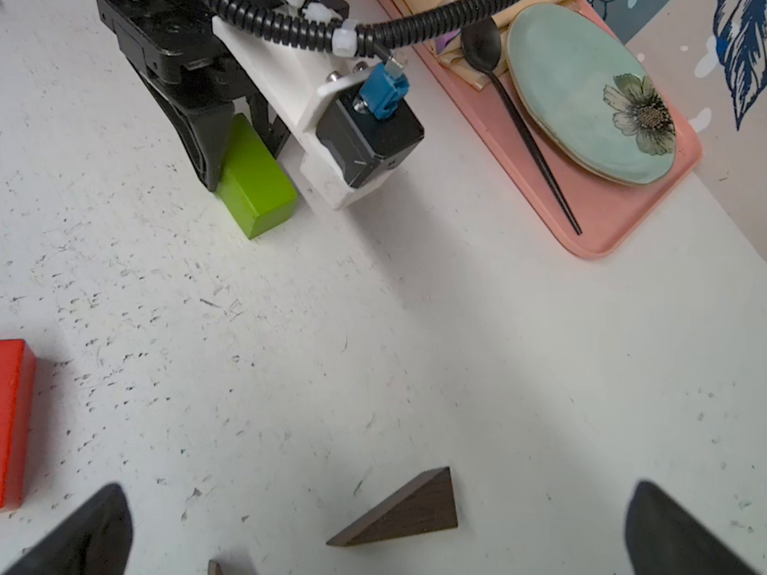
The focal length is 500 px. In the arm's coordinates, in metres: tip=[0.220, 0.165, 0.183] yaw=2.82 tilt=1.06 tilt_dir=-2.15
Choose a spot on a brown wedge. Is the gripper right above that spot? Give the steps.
Brown wedge: at (403, 515)
Going straight down, the gripper lands at: (228, 526)
Offset right in the image ≈ 0.075 m
Offset up in the image ≈ 0.005 m
Image right, in the arm's axes = (cos(yaw), sin(yaw)) = (cos(2.82), sin(2.82)) = (-0.949, 0.316)
Image up, in the arm's axes = (-sin(yaw), cos(yaw)) = (-0.316, -0.949)
Move = offset right × image right + offset up × image up = 0.075 × (-0.949, 0.316) + 0.005 × (-0.316, -0.949) = (-0.073, 0.019) m
Target = tip + move = (0.220, 0.165) + (-0.073, 0.019) = (0.147, 0.184) m
Distance to move = √((-0.073)² + 0.019²) = 0.075 m
Lined up (within 0.02 m)? 0.075 ≥ 0.02, so no
